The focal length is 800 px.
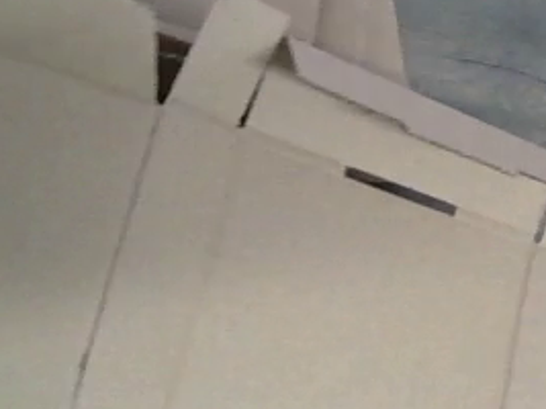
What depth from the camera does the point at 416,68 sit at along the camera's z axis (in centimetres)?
38.0

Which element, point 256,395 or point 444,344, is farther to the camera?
point 444,344

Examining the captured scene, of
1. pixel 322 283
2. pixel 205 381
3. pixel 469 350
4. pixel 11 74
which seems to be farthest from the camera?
pixel 469 350

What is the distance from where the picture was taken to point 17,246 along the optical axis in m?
0.235

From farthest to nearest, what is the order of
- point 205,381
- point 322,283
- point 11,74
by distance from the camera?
point 322,283 → point 205,381 → point 11,74

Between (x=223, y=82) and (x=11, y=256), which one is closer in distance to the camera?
(x=11, y=256)

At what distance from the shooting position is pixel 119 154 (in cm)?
24.8

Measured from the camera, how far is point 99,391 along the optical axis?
0.241 m

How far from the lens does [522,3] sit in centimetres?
42.0

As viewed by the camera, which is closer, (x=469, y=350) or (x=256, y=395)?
(x=256, y=395)

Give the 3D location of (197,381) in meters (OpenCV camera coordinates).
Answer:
(-0.023, 0.055, 0.254)

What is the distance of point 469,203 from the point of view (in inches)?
11.90

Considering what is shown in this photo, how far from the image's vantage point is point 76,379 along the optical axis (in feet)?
0.783

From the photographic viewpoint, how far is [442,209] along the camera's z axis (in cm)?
30.4

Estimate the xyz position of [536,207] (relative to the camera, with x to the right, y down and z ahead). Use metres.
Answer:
(0.105, 0.001, 0.311)

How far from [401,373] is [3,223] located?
143 mm

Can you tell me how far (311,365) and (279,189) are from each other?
6.0cm

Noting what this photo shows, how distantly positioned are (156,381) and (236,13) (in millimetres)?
116

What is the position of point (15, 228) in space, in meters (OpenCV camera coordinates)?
(-0.073, 0.007, 0.235)

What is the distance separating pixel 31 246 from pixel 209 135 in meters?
0.065

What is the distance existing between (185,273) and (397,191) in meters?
0.090

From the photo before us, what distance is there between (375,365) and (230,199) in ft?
0.257

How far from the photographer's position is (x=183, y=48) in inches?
10.95
